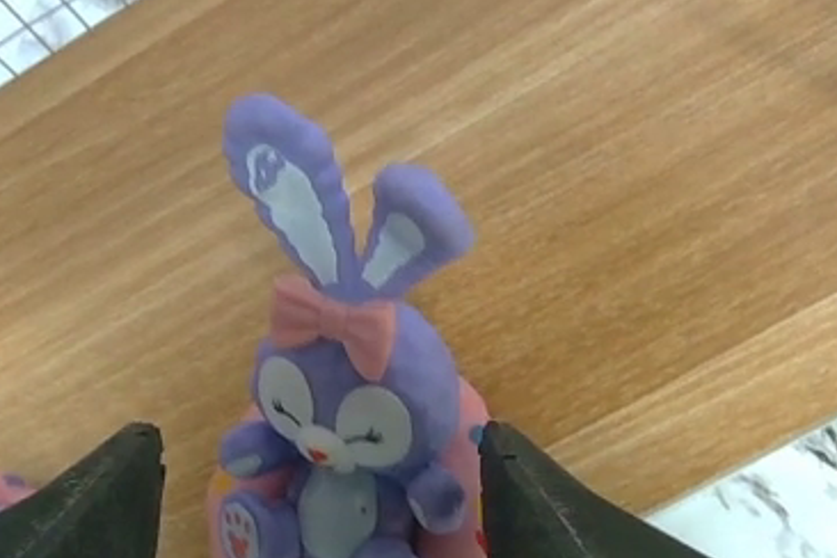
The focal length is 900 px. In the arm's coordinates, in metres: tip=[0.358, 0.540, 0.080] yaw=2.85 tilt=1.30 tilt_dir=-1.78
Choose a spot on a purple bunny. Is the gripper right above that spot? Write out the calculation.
Purple bunny: at (346, 440)
Going straight down, the gripper lands at: (319, 448)
Gap right in the image: about 0.005 m
Gap up in the image: about 0.000 m
Image right, in the arm's axes = (cos(yaw), sin(yaw)) = (cos(2.85), sin(2.85)) = (-0.958, 0.287)
Image up, in the arm's axes = (-sin(yaw), cos(yaw)) = (-0.287, -0.958)
Move = gap right * image right + gap up * image up = 0.005 * (-0.958, 0.287) + 0.000 * (-0.287, -0.958) = (-0.005, 0.001) m
Target = tip + move = (0.358, 0.540) + (-0.005, 0.001) = (0.353, 0.541) m
Length of the move = sqrt((-0.005)^2 + 0.001^2) = 0.005 m
Lined up (within 0.02 m)? 0.005 < 0.02, so yes
